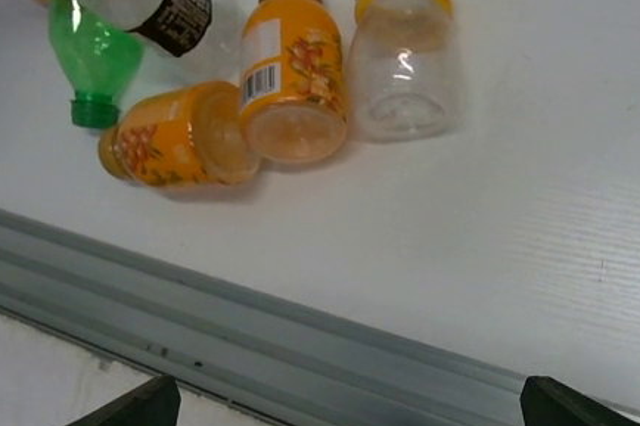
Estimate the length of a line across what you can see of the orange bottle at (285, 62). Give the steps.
Actual size: about 5.5 cm
Edges: (244, 62), (341, 62)
Size in pixels = 341 - 244 = 97 px
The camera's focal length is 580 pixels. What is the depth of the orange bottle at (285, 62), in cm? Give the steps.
Distance = focal length * actual size / size in pixels = 580 * 5.5 / 97 = 32.9 cm
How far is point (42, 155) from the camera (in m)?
0.469
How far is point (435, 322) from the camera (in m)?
0.347
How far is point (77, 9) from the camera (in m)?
0.392
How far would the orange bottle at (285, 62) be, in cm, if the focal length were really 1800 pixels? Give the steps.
Distance = focal length * actual size / size in pixels = 1800 * 5.5 / 97 = 102.1 cm
